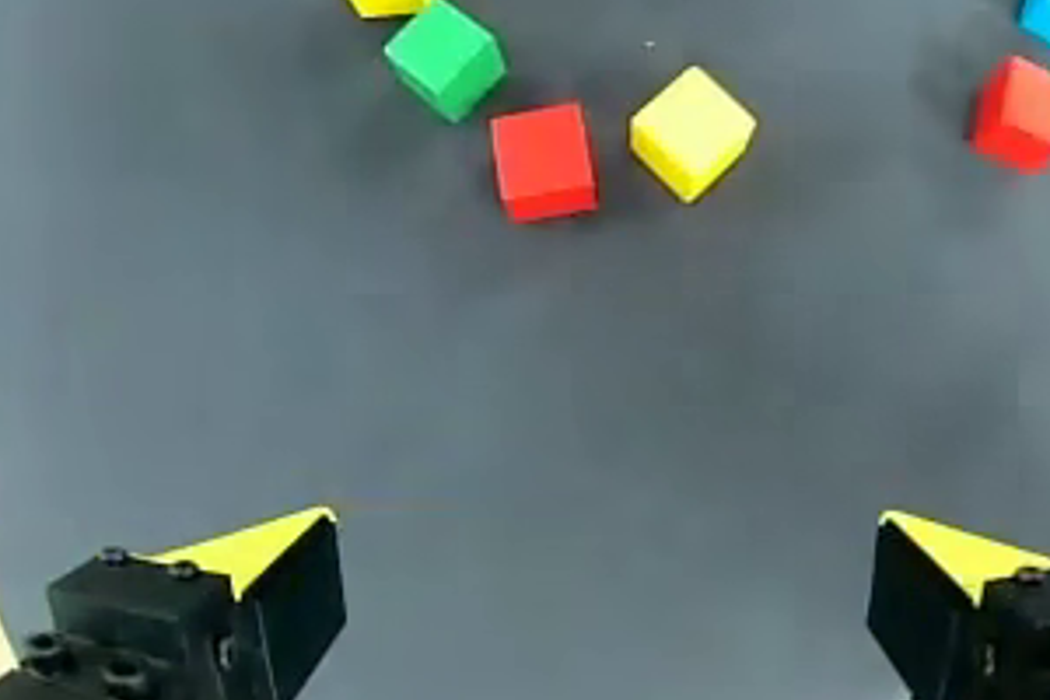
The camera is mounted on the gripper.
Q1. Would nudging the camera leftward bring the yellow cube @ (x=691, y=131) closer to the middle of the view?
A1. No

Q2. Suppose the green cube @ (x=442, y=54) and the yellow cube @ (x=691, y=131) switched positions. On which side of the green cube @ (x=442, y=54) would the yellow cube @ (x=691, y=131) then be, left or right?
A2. Left

